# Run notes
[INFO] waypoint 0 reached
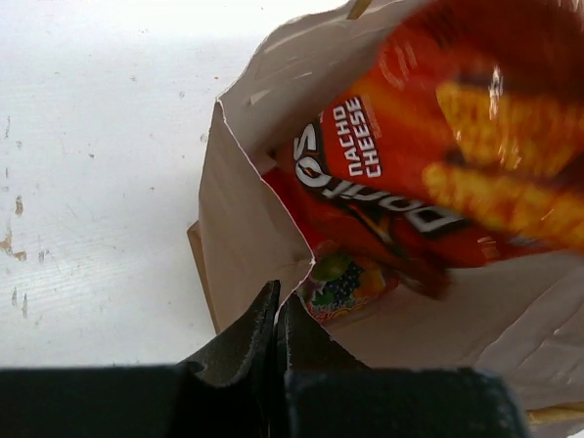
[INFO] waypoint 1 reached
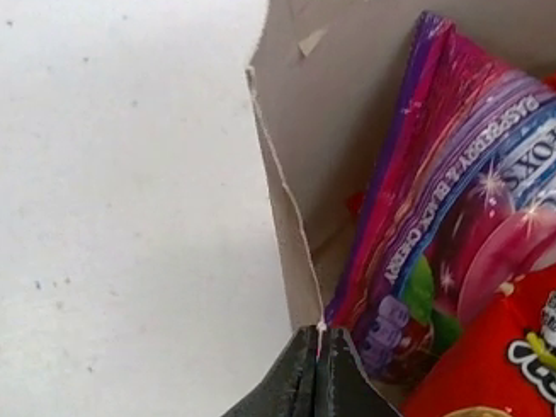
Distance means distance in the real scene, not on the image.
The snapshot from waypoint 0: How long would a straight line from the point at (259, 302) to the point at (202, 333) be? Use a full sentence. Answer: The straight-line distance between the point at (259, 302) and the point at (202, 333) is 25.0 centimeters.
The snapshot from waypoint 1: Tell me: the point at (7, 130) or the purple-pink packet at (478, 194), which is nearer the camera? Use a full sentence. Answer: The point at (7, 130) and the purple-pink packet at (478, 194) differ in depth, and the closer of them is the purple-pink packet at (478, 194).
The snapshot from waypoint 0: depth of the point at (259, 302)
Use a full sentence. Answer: Relative to the camera, the point at (259, 302) sits at a depth of 11.7 centimeters.
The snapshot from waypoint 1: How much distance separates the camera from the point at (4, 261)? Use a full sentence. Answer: From the lens, the point at (4, 261) is about 44.6 centimeters away.
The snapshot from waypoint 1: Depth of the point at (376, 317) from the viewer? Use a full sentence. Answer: The point at (376, 317) appears at a camera distance of 21.7 centimeters.
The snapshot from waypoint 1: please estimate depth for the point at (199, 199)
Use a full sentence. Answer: The depth of the point at (199, 199) is 45.6 centimeters.
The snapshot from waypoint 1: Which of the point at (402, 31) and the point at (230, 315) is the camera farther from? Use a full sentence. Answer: Comparing the point at (230, 315) and the point at (402, 31), the more distant object is the point at (230, 315).
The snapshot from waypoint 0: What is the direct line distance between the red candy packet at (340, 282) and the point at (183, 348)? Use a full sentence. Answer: The vector from the red candy packet at (340, 282) to the point at (183, 348) has a length of 15.2 centimeters.
